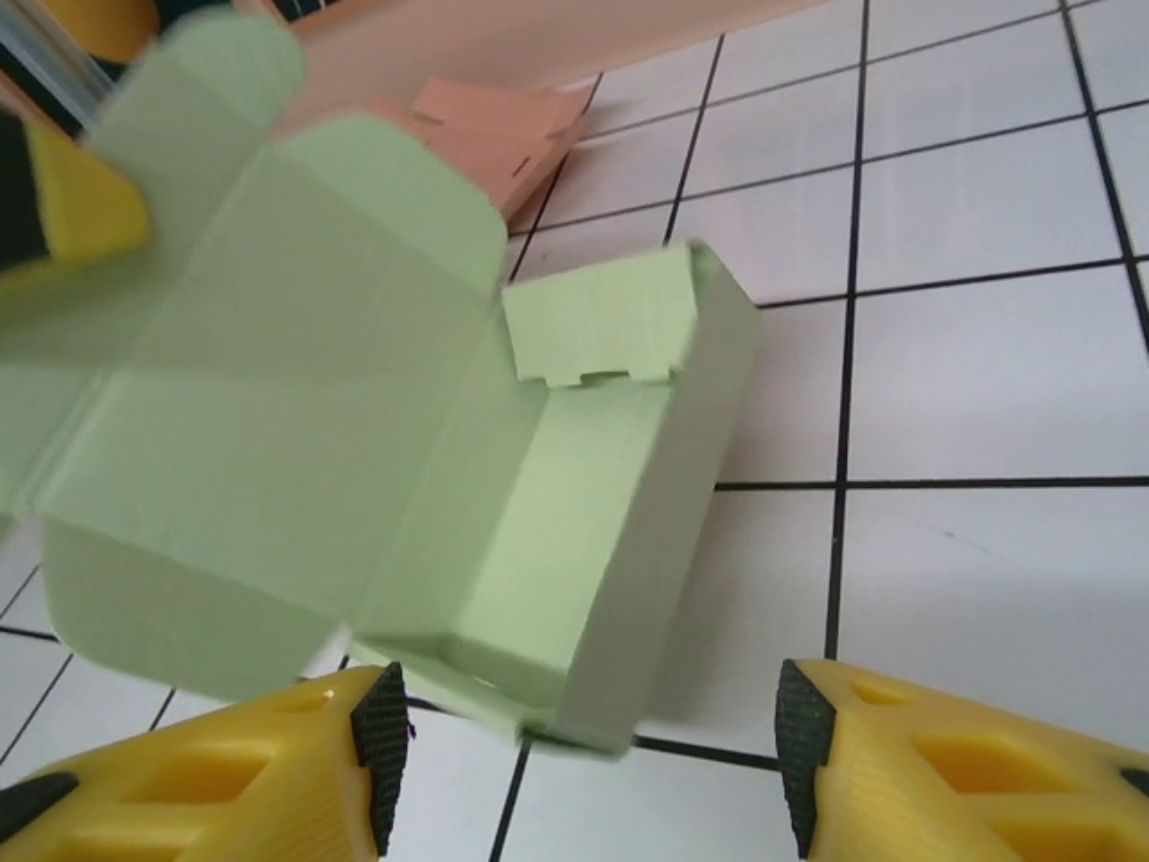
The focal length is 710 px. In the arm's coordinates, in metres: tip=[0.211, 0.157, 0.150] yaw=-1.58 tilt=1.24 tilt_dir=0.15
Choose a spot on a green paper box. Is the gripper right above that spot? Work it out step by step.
Green paper box: at (289, 426)
Going straight down, the gripper lands: below the picture
Error right in the picture ≈ -0.117 m
Error up in the picture ≈ 0.121 m
Picture right, in the arm's axes = (cos(yaw), sin(yaw)) = (cos(-1.58), sin(-1.58)) = (-0.009, -1.000)
Picture up, in the arm's axes = (-sin(yaw), cos(yaw)) = (1.000, -0.009)
Move = error right * picture right + error up * picture up = -0.117 * (-0.009, -1.000) + 0.121 * (1.000, -0.009) = (0.122, 0.116) m
Target = tip + move = (0.211, 0.157) + (0.122, 0.116) = (0.333, 0.273) m
Length of the move = sqrt(0.122^2 + 0.116^2) = 0.168 m
Lined up (within 0.02 m)? 0.168 >= 0.02, so no
